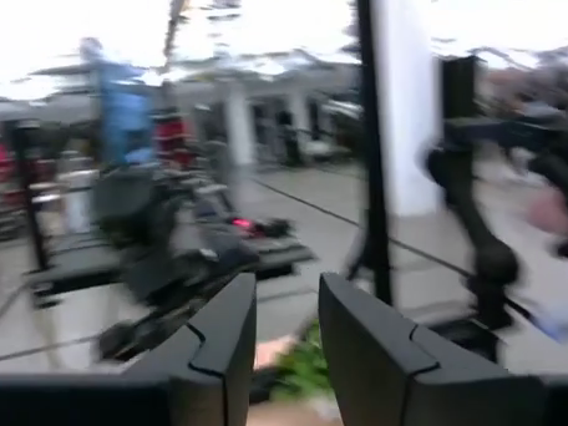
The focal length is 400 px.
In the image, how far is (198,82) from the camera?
487.8cm

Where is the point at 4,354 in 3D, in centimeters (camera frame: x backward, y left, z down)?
(-262.1, 193.8, 98.1)

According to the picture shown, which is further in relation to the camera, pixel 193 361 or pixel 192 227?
pixel 192 227

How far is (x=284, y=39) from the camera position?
4.937m

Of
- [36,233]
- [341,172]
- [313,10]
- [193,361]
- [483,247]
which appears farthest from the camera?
[341,172]

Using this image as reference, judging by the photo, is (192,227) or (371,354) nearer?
(371,354)

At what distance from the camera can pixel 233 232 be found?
4.593 ft

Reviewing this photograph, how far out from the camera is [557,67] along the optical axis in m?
3.963

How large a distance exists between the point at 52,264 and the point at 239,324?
1.162 metres

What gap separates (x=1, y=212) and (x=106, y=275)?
480.7cm

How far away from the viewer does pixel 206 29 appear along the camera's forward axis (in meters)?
4.687

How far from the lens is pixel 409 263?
11.161ft

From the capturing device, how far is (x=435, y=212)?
4324 millimetres

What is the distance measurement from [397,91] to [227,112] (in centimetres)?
216.2

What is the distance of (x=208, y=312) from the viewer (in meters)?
0.078

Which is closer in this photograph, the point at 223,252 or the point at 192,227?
the point at 223,252

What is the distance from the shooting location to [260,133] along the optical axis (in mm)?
5246

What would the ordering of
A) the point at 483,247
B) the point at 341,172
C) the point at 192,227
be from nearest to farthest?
the point at 483,247
the point at 192,227
the point at 341,172

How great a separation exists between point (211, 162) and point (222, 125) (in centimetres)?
61.7

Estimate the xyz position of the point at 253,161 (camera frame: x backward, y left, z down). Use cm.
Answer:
(-533.5, 41.3, -68.2)

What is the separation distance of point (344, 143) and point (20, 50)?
3934 millimetres

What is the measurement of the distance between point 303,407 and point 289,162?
4.905 metres

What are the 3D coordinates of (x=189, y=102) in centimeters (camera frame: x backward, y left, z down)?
(-493.6, 117.0, -136.5)
